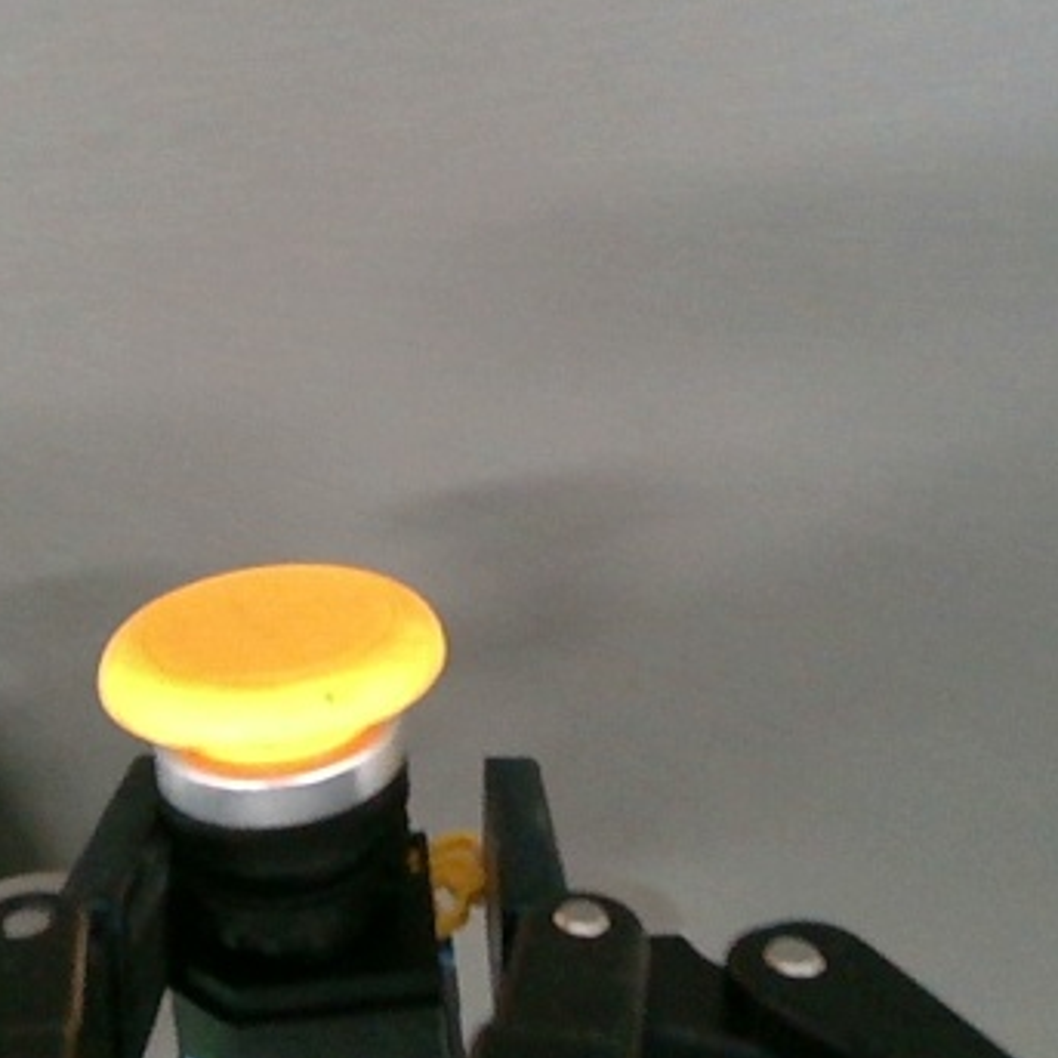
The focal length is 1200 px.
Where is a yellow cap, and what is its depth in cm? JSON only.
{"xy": [272, 664], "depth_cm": 13.0}
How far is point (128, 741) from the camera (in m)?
0.226
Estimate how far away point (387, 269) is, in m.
0.208
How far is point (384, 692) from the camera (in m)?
0.128
